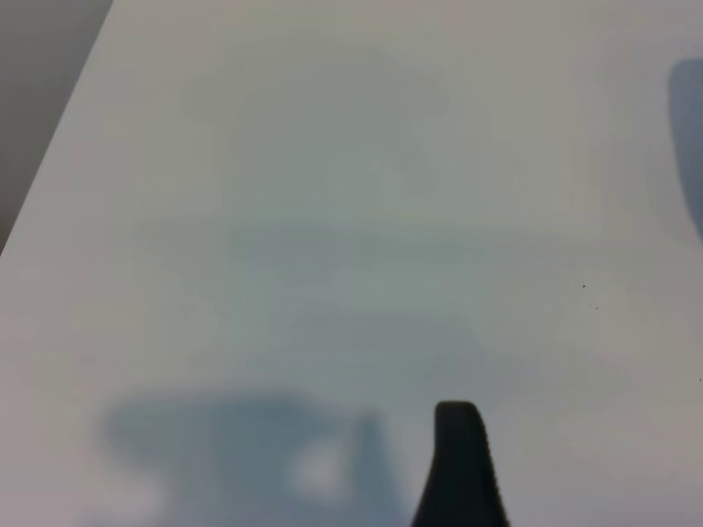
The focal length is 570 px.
The spot at pixel (144,307) is how far from the camera?
a: 230 cm
b: 28 cm
c: 114 cm
d: 56 cm
b
How far does the spot at pixel (17,301) lie from the point of view of this shot?
a: 28 cm
b: 58 cm
c: 119 cm
a
Judging from the image, how far is the spot at pixel (358,92) from the spot at pixel (17,301)?
a: 41 cm
b: 22 cm
b
In the actual world, the spot at pixel (144,307) is how far from the spot at pixel (9,427)?
a: 4 cm
b: 1 cm
c: 7 cm
d: 2 cm
c
In terms of distance from the camera, does the spot at pixel (484,31) exceed the spot at pixel (379,257)?
a: No
b: Yes
b
Answer this for the image: the spot at pixel (9,427) closer to the camera than the spot at pixel (573,44)?
a: No
b: Yes
b
What is the distance between the camera and the spot at pixel (358,92)?
a: 64 cm
b: 114 cm
c: 36 cm
d: 20 cm
c
